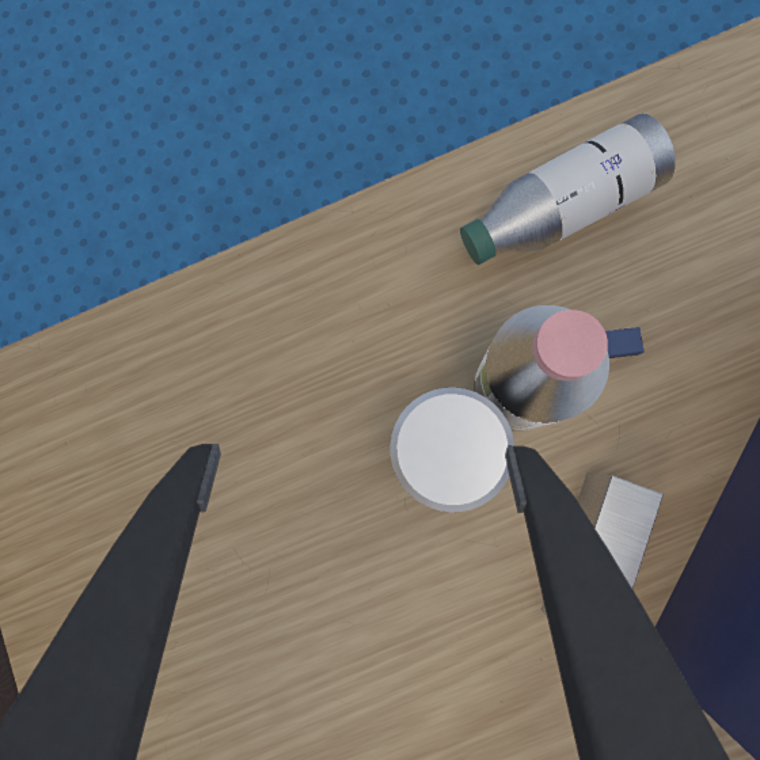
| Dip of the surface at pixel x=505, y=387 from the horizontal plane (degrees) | 63 degrees |
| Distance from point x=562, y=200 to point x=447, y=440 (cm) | 20 cm |
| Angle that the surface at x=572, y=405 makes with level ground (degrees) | 62 degrees |
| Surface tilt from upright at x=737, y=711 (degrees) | 0 degrees |
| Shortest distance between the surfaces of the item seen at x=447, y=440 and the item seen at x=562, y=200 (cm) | 10 cm |
